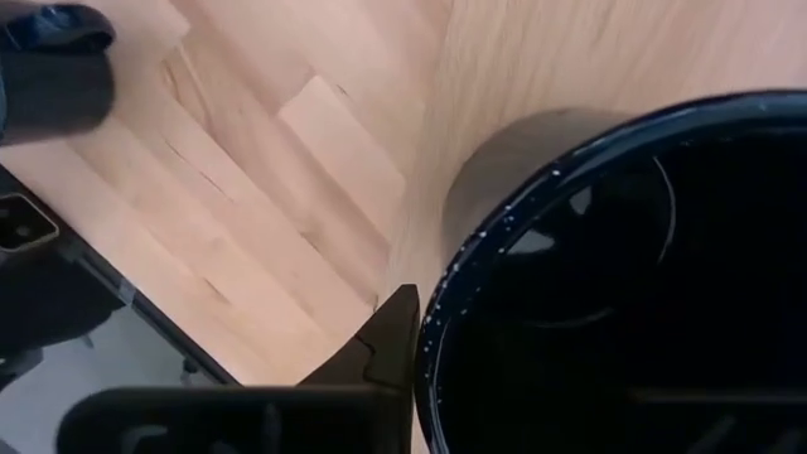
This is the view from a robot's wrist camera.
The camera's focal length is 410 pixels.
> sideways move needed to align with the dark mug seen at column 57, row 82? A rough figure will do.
0.22 m to the left
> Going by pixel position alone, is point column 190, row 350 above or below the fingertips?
below
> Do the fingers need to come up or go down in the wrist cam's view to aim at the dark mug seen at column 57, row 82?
up
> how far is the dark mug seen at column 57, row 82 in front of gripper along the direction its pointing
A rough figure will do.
0.16 m
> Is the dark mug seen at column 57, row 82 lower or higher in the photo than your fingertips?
higher
